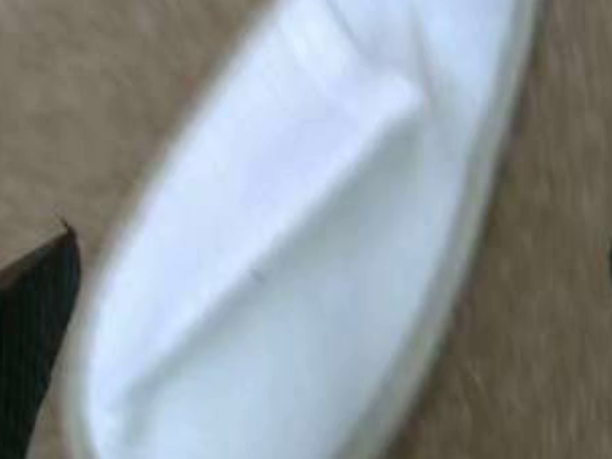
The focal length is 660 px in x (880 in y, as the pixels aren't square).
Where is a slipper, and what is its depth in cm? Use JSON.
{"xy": [309, 233], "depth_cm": 20.2}
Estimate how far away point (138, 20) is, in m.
0.269
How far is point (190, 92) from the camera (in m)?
0.252
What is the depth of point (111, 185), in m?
0.247
